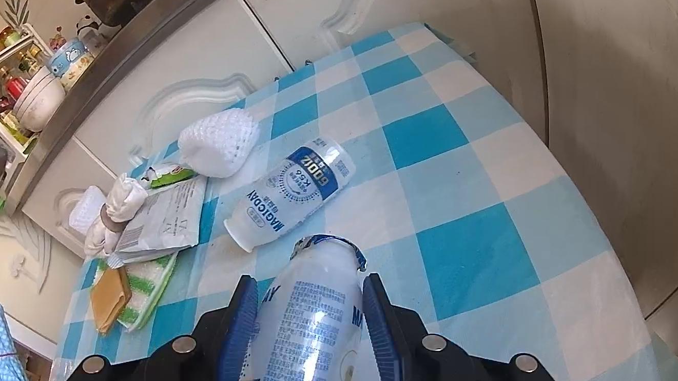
I'd like the real length of the white plastic bottle located at (318, 169), please. Use inches. No need to be exact. Answer in a sentence. -> In real life, the white plastic bottle located at (318, 169) is about 4 inches long.
Would the white plastic bottle located at (318, 169) go between two walls 1 inch apart? -> No
I want to know how far the white plastic bottle located at (318, 169) is from the camera. Use inches. No need to be exact. Answer in a sentence. -> From the lens, the white plastic bottle located at (318, 169) is about 8 inches away.
